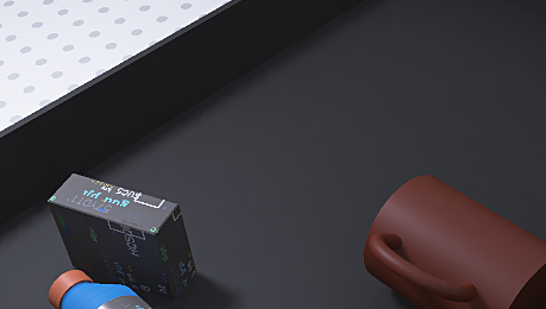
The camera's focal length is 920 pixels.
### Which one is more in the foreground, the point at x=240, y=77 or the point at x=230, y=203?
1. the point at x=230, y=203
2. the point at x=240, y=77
1

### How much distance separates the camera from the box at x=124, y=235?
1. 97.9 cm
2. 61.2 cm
2

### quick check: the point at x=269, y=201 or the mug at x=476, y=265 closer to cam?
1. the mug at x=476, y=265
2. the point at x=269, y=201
1

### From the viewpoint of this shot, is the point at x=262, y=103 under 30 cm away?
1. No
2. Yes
1

